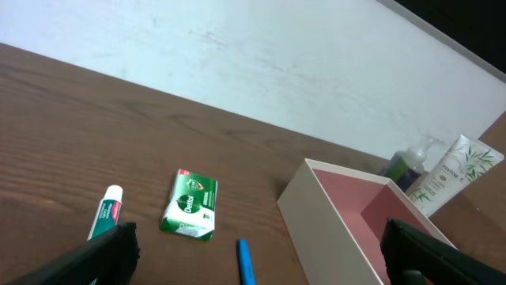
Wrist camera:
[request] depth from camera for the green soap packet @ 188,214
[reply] Estimated at 28.4 cm.
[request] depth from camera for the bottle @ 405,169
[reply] About 57.2 cm.
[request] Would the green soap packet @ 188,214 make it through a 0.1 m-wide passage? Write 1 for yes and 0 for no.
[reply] 1
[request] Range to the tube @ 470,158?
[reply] Somewhere near 44.7 cm.
